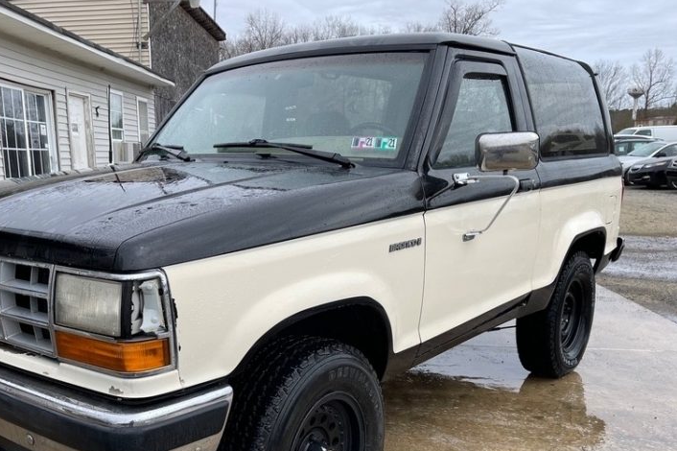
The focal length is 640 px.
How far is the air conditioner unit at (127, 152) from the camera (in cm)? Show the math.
Opposite edges: (113, 149), (141, 149)
True size ≈ 17.1 cm
Apparent size = 141 - 113 = 28 px
Depth = focal length * true size / apparent size = 640 * 17.1 / 28 = 390.9 cm
